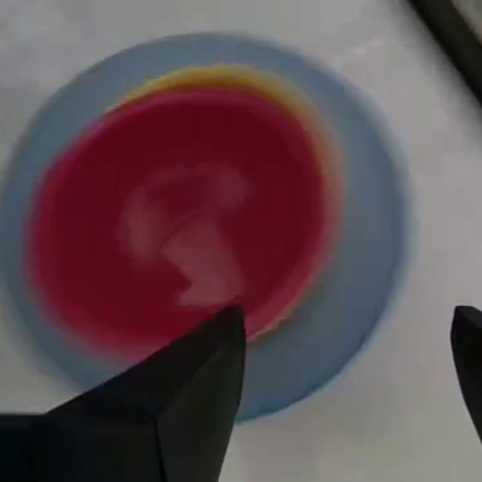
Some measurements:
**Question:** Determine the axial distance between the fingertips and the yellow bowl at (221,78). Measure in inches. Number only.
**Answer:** 4.1

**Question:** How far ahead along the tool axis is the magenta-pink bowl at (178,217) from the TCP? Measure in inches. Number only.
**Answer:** 3.2

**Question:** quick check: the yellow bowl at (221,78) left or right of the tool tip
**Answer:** left

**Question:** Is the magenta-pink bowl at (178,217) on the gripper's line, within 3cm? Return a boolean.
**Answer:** false

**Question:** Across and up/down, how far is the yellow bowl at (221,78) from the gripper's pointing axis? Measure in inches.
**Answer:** left 1.8; up 2.2

